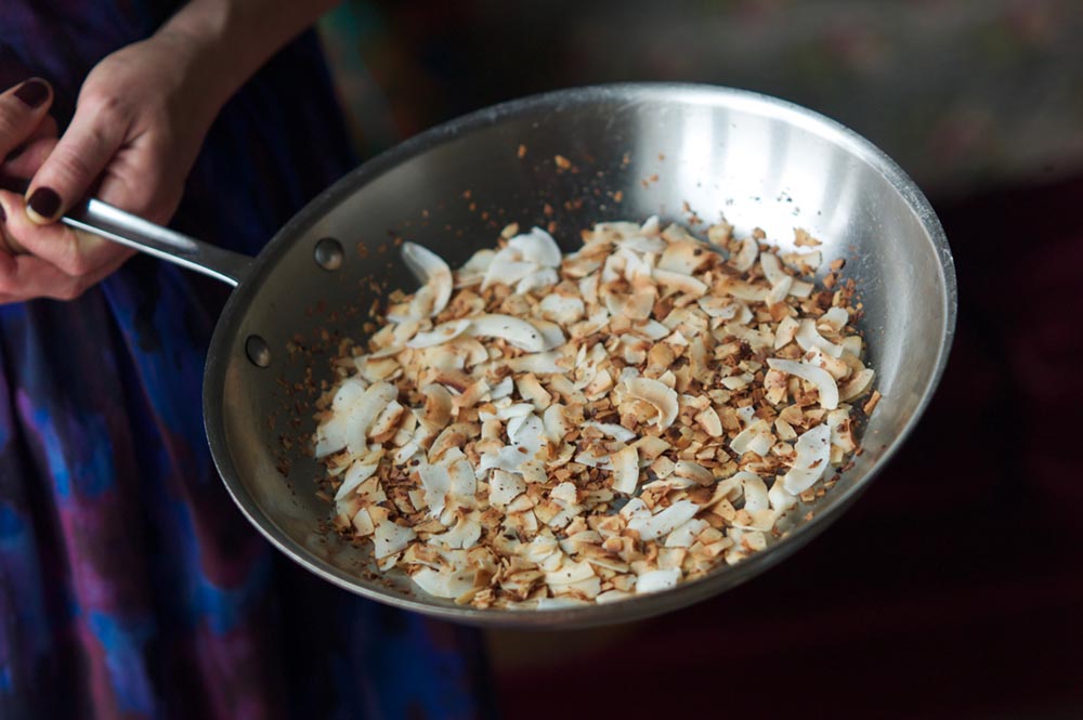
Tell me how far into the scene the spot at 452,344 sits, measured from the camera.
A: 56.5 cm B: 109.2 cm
A
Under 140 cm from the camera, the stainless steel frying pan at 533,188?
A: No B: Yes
B
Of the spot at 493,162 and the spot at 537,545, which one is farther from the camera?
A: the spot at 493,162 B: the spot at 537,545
A
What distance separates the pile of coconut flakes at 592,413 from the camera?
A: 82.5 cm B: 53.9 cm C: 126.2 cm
B
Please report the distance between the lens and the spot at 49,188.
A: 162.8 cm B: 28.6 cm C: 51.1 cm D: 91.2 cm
C
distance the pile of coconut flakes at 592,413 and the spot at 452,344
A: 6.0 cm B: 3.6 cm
A
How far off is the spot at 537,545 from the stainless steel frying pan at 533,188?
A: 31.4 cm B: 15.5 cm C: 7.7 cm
B
